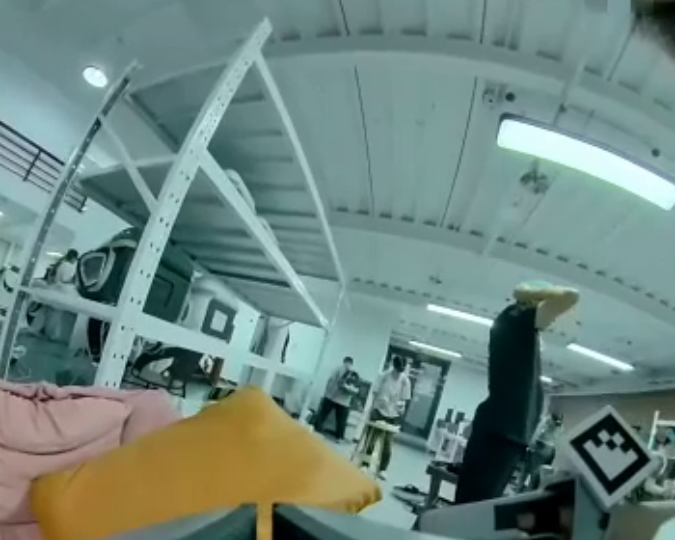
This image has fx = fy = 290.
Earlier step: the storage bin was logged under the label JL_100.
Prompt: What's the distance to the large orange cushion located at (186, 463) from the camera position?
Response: Approx. 32.6 centimeters.

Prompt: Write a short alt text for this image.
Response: A tilted wide-angle view of a busy indoor workspace with a metal rack, an orange cushion and people in the background.

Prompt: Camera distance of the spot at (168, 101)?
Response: Approx. 100.9 centimeters.

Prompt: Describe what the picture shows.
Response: The picture shows a large room with a ribbed ceiling and bright lights, where soft items lie in front of a metal rack and several people stand farther back.

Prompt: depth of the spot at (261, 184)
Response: Approx. 146.8 centimeters.

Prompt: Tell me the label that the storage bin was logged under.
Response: JL_100

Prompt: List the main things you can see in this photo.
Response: An orange cushion, a pink fabric item, a metal shelving rack, ceiling lights, a black-and-white square marker and some people are in view.

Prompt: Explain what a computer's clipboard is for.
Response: It temporarily holds copied or cut content so that it can be pasted somewhere else.

